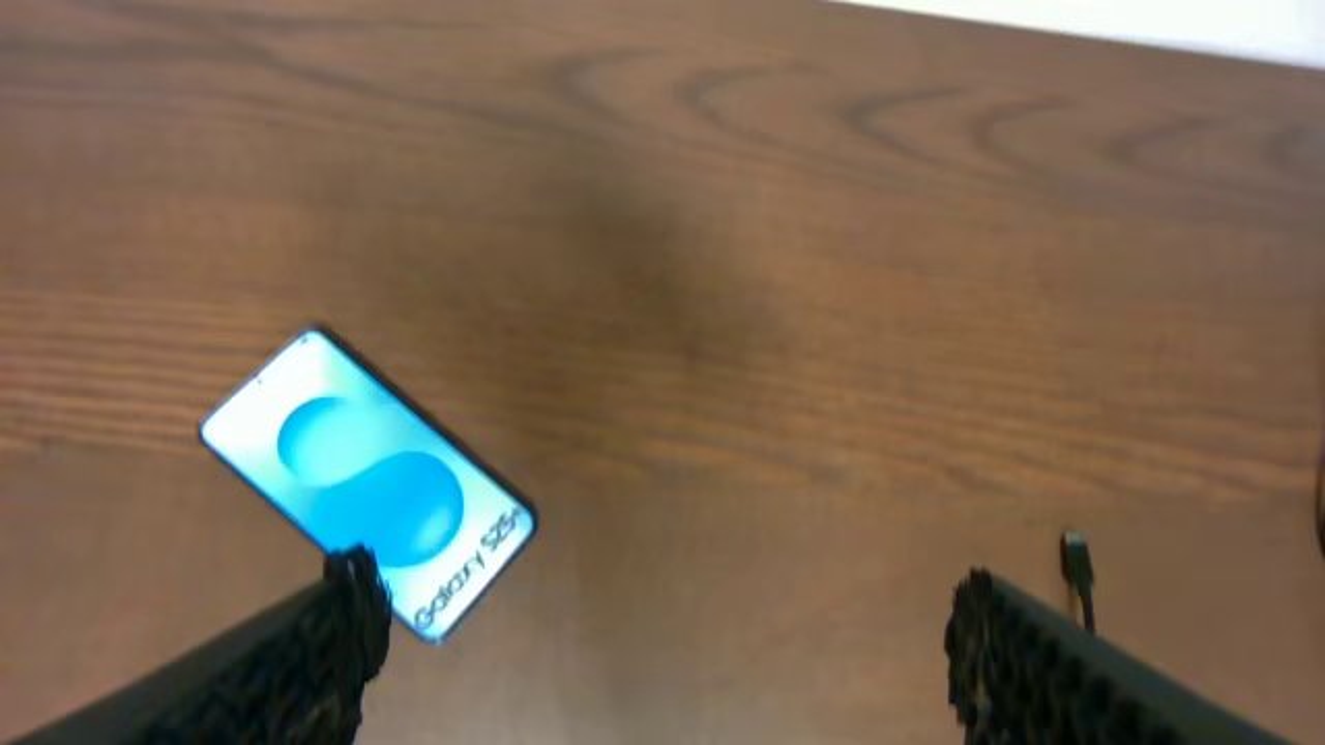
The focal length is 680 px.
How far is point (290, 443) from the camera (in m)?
0.323
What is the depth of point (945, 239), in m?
0.426
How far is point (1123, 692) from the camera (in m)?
0.063
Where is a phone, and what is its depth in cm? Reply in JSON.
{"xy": [365, 472], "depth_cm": 32.4}
